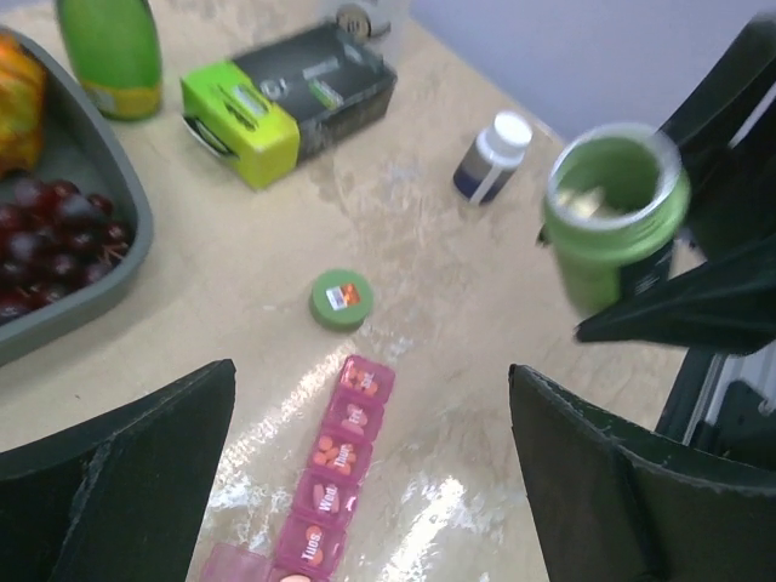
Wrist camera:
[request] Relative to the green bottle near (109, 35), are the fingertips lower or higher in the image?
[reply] Lower.
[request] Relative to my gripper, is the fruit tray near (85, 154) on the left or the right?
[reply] Left.
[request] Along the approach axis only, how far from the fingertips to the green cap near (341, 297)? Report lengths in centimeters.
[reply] Roughly 17.1 cm.
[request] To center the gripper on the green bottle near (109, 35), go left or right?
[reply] Left.
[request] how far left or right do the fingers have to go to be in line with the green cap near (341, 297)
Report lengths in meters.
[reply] Left: 0.034 m.
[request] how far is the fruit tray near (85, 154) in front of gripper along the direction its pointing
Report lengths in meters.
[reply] Roughly 0.247 m.
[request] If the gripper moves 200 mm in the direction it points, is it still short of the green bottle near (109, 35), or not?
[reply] Yes.
